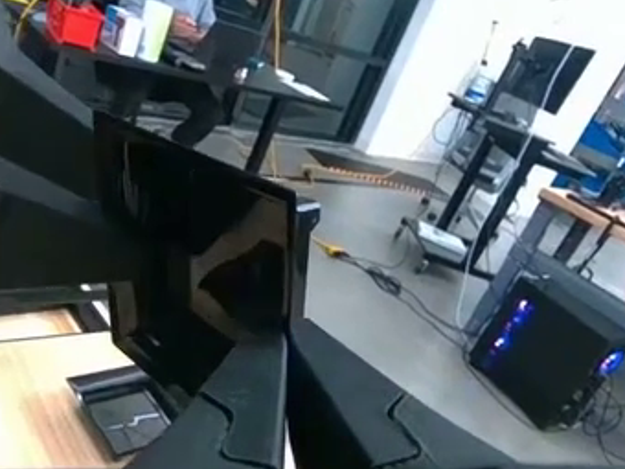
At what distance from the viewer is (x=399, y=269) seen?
3.568 m

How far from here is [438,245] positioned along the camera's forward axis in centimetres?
369.6

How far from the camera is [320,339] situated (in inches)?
3.69

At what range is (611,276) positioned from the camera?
11.464 ft

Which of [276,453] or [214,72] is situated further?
[214,72]

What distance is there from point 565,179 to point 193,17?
6.931 ft

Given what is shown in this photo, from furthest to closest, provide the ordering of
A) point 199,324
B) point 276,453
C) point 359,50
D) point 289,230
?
point 359,50
point 199,324
point 289,230
point 276,453

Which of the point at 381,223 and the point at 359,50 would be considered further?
the point at 359,50

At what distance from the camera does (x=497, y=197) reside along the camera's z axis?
11.935 ft

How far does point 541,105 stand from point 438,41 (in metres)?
2.248

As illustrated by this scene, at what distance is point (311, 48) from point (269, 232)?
5041 millimetres

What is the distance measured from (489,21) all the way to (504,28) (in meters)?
0.139

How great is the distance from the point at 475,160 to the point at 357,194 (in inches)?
42.38

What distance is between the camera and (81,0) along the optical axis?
212.6 centimetres

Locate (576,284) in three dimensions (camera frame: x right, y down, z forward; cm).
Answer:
(116.0, 22.2, 281.9)

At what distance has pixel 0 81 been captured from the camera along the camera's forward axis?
150mm

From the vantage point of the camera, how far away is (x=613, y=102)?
16.962 ft

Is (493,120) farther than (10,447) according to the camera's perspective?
Yes

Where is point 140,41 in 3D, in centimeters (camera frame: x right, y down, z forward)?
(-65.8, -74.0, 221.4)

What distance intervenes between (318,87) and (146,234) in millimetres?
5186

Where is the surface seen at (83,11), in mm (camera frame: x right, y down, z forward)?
(-817, -797, 2037)

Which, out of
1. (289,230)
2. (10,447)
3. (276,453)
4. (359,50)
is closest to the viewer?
(276,453)

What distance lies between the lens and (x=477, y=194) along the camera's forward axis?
156.18 inches
